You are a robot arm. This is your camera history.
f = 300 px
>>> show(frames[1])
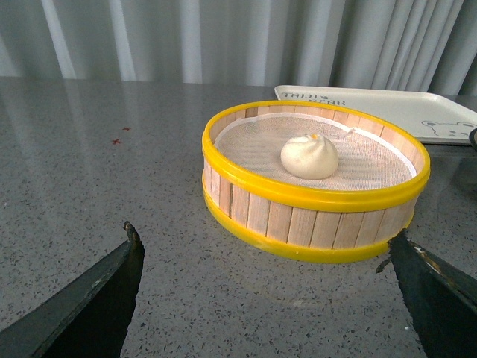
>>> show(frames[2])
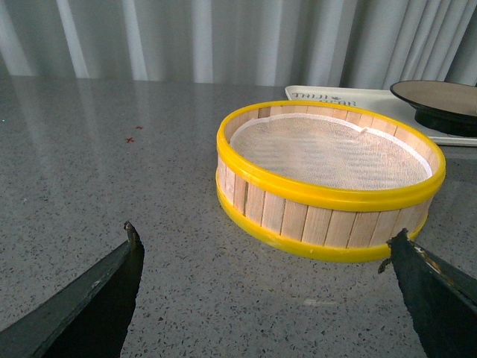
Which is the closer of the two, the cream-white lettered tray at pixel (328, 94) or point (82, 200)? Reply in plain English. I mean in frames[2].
Looking at the cream-white lettered tray at pixel (328, 94) and point (82, 200), the camera sits closer to point (82, 200).
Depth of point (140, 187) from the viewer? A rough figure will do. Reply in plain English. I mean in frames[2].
Point (140, 187) sits 32 cm from the camera.
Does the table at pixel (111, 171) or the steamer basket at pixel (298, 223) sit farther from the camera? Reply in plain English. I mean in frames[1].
Comparing how far the table at pixel (111, 171) and the steamer basket at pixel (298, 223) are from the camera, the farther is the table.
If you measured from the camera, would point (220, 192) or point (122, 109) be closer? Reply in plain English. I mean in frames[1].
When point (220, 192) and point (122, 109) are compared by distance to the camera, the closer is point (220, 192).
